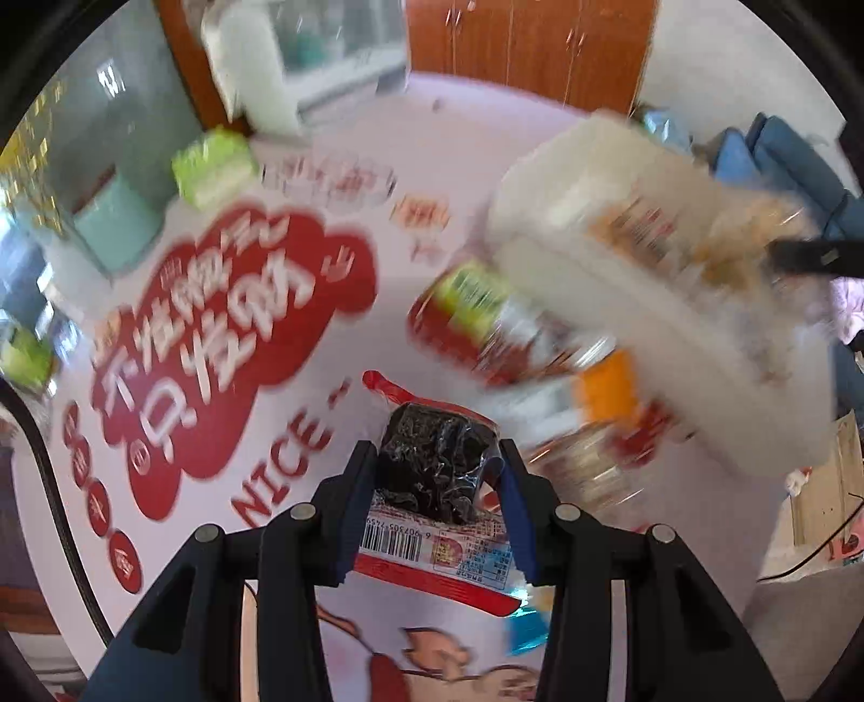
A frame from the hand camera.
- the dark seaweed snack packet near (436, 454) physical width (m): 0.038
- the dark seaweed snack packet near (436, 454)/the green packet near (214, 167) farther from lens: green packet
